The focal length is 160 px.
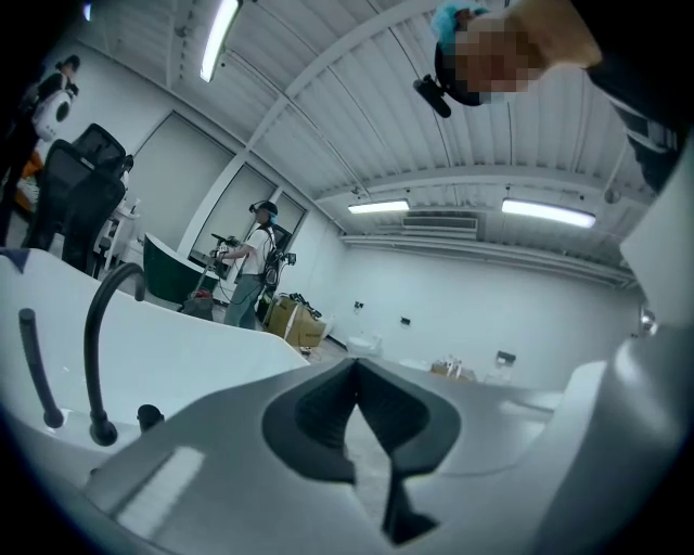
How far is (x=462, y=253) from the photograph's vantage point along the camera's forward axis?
2.495 metres

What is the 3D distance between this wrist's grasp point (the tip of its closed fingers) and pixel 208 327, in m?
0.870

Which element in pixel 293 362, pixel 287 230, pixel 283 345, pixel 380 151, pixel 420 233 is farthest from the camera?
pixel 287 230

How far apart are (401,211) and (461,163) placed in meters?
1.355

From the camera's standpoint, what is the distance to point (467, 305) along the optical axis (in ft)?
7.353

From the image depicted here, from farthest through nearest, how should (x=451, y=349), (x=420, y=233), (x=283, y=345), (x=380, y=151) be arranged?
(x=420, y=233), (x=451, y=349), (x=380, y=151), (x=283, y=345)

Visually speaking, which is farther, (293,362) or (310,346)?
(310,346)

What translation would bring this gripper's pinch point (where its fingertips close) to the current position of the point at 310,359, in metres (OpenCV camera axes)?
(-0.556, 1.078, 1.966)

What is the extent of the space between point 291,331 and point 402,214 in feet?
8.784

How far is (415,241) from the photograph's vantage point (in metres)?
2.765

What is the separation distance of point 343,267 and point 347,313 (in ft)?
3.934

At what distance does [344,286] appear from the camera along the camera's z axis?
380.4 centimetres

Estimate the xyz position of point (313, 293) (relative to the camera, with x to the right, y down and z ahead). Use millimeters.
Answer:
(-834, 363, 3659)

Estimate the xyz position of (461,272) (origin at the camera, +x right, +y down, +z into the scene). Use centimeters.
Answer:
(188.0, -8.0, 246.5)

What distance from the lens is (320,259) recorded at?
12.118ft

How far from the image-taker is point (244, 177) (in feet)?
7.640

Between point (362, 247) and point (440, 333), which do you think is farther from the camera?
point (362, 247)

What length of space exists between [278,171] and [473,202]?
10.294ft

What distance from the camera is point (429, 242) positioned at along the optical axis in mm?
2576

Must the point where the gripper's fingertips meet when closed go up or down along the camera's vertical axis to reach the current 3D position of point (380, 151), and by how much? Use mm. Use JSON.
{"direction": "up", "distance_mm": 1629}

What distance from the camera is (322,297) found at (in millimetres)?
3852

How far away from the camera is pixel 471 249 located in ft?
7.116

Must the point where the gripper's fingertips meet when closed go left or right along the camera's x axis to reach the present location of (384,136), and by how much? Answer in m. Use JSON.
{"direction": "right", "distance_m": 0.376}

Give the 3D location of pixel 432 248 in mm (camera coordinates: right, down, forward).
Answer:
(1539, -541, 2874)

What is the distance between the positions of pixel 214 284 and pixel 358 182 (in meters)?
2.476

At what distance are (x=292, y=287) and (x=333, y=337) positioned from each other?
1.403 meters
